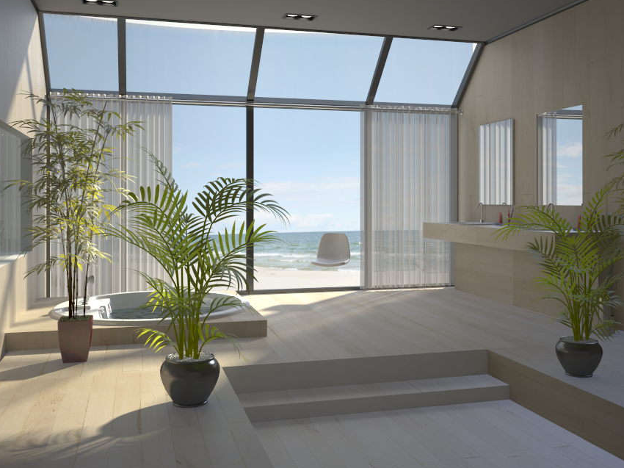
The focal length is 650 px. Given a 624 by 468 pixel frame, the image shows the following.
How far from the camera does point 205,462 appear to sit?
2.61 metres

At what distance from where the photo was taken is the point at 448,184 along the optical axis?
24.8 feet

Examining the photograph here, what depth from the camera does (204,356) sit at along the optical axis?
3342 mm

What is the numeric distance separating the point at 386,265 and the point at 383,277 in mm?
142

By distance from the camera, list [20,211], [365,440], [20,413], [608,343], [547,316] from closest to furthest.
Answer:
[20,413]
[365,440]
[608,343]
[20,211]
[547,316]

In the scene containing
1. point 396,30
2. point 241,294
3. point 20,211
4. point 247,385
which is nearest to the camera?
point 247,385

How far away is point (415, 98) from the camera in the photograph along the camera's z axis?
17.4 metres

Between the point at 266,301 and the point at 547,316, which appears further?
the point at 266,301

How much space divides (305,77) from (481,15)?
11.7 metres

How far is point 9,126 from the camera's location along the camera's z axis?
15.0 feet

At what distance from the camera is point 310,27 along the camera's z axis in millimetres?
6398

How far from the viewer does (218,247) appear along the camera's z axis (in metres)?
17.3

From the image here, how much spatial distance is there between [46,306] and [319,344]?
2.47 meters

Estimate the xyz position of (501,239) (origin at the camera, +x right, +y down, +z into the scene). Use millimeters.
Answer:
(1696, 44, 5849)

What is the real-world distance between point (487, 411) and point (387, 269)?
11.2 feet

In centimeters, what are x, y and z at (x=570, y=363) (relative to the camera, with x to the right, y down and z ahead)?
(149, 74, 380)

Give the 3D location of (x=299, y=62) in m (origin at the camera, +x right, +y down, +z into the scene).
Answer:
(-0.35, -4.64, 17.34)

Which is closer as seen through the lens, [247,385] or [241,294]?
[247,385]

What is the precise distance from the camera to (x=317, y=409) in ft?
13.0

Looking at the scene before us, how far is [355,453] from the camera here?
340cm

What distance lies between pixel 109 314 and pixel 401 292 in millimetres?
3193

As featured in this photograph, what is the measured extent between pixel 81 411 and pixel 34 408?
26 cm

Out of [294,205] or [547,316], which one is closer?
[547,316]
